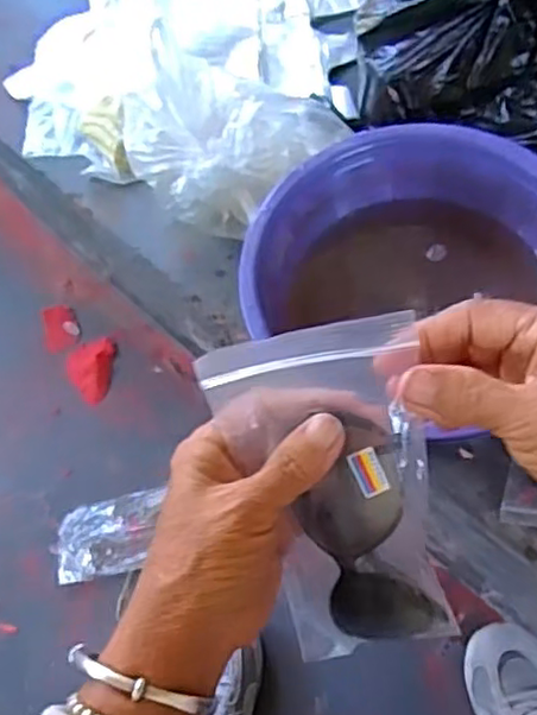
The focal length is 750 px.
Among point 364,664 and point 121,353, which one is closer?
point 364,664

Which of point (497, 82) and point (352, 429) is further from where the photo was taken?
point (497, 82)

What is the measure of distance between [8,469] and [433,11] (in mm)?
652

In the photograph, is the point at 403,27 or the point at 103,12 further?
the point at 103,12

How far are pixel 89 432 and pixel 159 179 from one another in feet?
1.075

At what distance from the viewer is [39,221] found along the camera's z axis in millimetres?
1026

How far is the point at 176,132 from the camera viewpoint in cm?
71.8

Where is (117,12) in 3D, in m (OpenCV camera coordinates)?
(-0.173, -0.397, 0.970)

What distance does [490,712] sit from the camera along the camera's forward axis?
0.649m

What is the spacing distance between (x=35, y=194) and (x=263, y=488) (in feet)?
2.557

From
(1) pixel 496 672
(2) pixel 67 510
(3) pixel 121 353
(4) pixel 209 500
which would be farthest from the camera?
(3) pixel 121 353

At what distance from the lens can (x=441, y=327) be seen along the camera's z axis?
0.296m

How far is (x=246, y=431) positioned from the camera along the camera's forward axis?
312 mm

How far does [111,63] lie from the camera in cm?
93.2

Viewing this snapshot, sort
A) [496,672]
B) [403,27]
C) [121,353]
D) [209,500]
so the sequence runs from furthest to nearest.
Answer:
[121,353]
[403,27]
[496,672]
[209,500]

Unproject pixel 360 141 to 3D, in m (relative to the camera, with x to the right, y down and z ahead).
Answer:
(0.082, -0.184, 0.680)

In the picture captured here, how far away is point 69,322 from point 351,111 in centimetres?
42.9

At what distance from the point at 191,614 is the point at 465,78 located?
0.592 m

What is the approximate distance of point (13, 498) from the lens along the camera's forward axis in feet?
2.855

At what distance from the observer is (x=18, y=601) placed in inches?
31.95

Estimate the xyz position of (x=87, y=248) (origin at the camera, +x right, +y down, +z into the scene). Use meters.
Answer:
(-0.214, -0.124, 0.949)

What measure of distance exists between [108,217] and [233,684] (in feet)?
1.629

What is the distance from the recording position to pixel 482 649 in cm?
67.6
